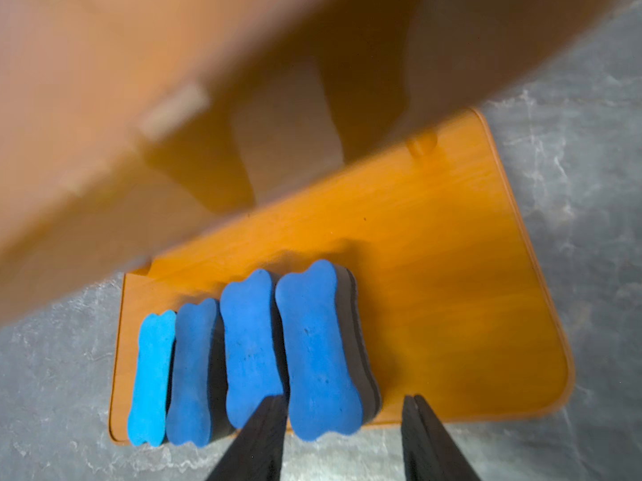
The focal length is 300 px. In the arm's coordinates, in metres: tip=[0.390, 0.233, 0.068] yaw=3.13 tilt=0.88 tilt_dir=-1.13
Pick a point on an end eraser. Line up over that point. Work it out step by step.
End eraser: pixel (322, 354)
Spot straight below the gripper: (372, 402)
Offset right in the picture ≈ -0.017 m
Offset up in the picture ≈ 0.017 m
Picture right, in the arm's axes = (cos(yaw), sin(yaw)) = (cos(3.13), sin(3.13)) = (-1.000, 0.012)
Picture up, in the arm's axes = (-sin(yaw), cos(yaw)) = (-0.012, -1.000)
Move = offset right × picture right + offset up × picture up = -0.017 × (-1.000, 0.012) + 0.017 × (-0.012, -1.000) = (0.017, -0.017) m
New position = tip + move = (0.390, 0.233) + (0.017, -0.017) = (0.407, 0.216) m
Length of the move = √(0.017² + (-0.017)²) = 0.024 m
Lined up before moving (within 0.02 m)? 0.024 ≥ 0.02, so no
